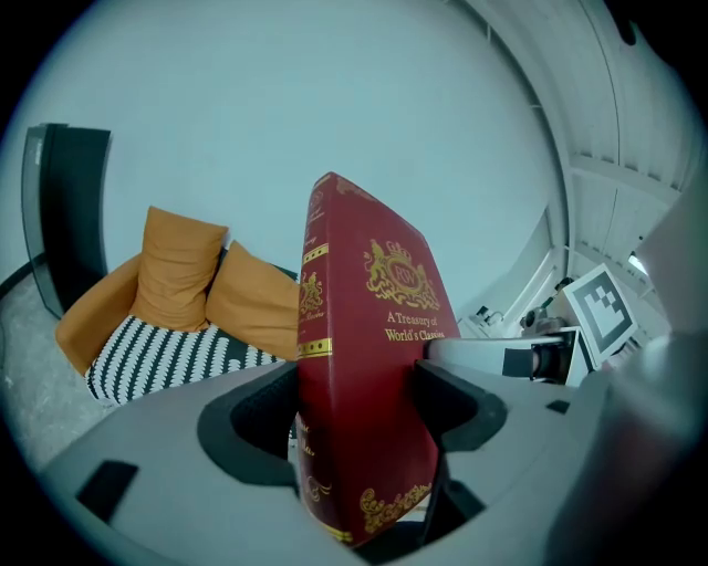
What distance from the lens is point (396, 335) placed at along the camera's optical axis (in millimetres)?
98

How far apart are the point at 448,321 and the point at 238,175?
860 millimetres

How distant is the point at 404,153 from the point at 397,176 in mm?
121

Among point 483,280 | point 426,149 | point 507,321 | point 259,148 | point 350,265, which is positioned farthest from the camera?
point 507,321

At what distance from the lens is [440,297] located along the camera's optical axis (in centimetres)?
14.2

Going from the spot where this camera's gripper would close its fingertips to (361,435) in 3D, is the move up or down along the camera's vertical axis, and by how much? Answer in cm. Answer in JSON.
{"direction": "down", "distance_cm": 1.8}

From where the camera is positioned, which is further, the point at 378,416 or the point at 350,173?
the point at 350,173

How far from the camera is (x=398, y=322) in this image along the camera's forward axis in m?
0.10

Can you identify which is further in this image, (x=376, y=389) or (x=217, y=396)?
(x=376, y=389)

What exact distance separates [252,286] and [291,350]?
0.31 meters

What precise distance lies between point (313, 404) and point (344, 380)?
0.061 ft

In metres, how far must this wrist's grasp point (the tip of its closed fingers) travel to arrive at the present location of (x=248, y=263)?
0.69

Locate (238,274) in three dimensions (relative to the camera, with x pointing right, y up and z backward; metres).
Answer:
(-0.469, 0.027, -0.589)

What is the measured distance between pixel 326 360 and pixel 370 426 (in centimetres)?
4.0

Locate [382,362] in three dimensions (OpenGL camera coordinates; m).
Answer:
(0.014, -0.043, -0.084)

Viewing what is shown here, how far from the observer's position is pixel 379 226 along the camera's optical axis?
5.07 inches

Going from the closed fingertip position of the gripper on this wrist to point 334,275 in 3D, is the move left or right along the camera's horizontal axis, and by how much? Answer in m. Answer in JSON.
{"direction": "left", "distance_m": 0.019}

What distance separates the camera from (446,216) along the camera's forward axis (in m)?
0.91

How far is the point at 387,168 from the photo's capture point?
70.0cm

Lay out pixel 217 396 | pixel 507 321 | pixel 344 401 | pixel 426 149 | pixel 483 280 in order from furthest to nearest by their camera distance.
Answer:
1. pixel 507 321
2. pixel 483 280
3. pixel 426 149
4. pixel 344 401
5. pixel 217 396

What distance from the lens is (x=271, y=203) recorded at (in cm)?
65.5

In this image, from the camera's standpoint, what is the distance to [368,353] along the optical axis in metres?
0.08

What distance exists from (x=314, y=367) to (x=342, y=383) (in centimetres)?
1.4

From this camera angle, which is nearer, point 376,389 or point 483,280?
point 376,389

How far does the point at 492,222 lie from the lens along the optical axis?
1032 mm

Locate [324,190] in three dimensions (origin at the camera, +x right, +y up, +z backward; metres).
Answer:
(-0.023, 0.068, -0.115)

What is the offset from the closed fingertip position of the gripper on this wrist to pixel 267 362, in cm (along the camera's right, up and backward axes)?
(-38.4, -28.9, -51.2)
